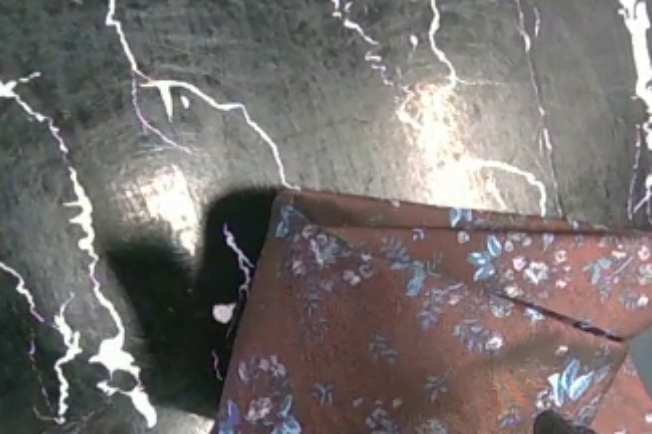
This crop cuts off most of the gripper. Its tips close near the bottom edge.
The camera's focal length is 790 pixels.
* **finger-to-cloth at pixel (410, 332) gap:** 2.7 centimetres
